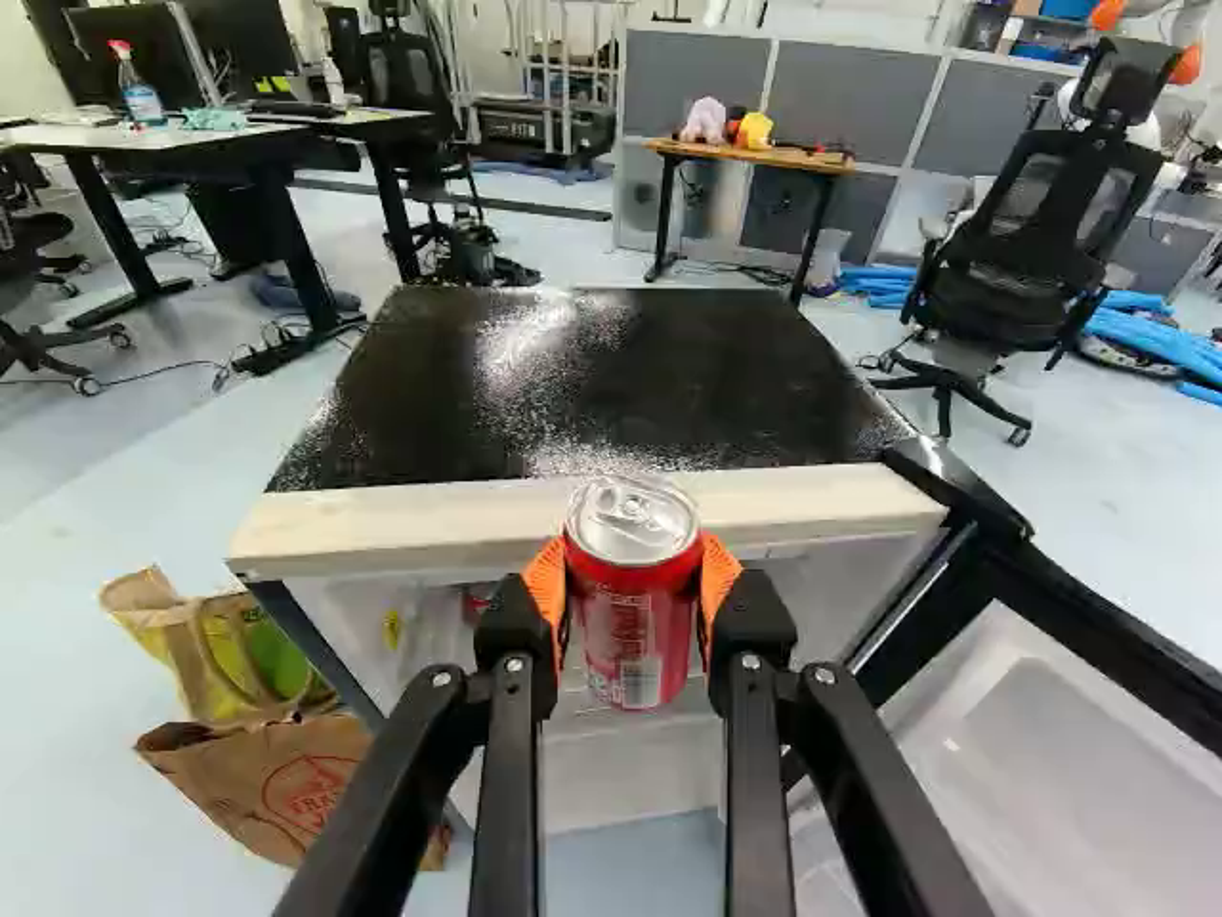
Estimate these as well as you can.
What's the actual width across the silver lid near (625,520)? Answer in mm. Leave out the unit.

50

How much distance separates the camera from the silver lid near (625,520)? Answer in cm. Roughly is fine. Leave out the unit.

18

